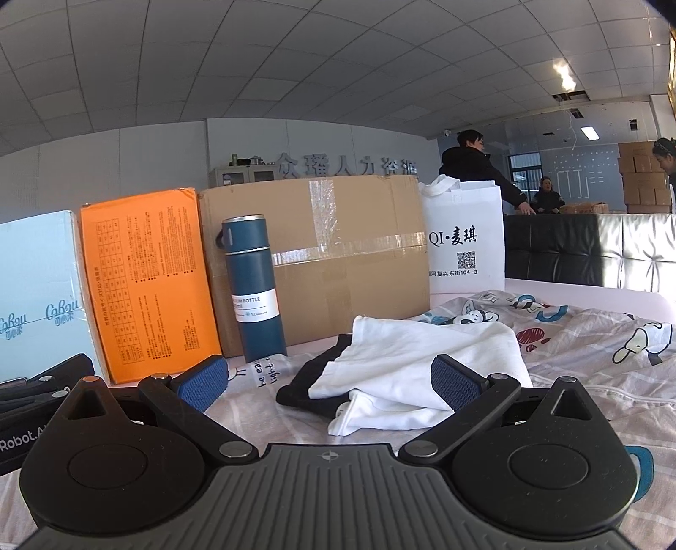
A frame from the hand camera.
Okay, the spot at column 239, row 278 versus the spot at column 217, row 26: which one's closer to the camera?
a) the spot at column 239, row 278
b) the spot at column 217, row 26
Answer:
a)
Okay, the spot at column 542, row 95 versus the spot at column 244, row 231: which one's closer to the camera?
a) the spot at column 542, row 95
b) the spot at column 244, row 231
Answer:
b)
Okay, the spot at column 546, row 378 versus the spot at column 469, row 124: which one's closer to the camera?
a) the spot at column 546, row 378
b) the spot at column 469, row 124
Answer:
a)
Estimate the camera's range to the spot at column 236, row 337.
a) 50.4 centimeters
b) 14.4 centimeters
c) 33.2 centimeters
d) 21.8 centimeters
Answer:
a)
